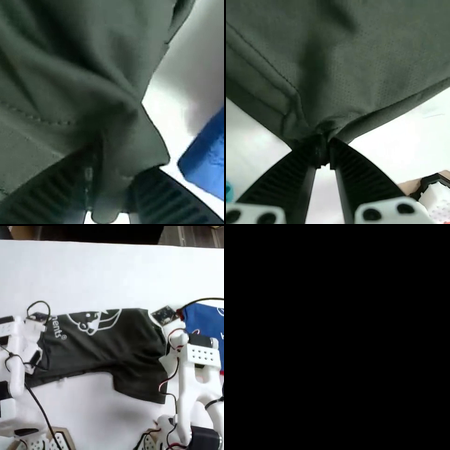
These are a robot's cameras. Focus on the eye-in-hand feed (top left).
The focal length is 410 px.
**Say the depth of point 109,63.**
13.0 cm

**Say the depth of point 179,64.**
15.3 cm

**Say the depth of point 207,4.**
14.5 cm

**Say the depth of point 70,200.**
11.0 cm

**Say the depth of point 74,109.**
13.8 cm

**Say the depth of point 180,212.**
10.4 cm

